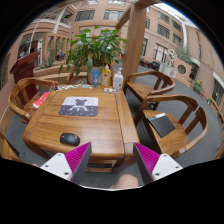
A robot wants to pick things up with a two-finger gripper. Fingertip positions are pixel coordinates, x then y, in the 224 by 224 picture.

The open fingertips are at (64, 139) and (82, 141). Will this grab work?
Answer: No

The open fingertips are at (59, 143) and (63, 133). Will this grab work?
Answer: Yes

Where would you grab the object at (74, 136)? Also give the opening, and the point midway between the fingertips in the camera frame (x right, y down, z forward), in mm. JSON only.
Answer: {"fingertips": [[62, 146], [75, 133]], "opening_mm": 89, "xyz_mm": [-196, 128, 350]}

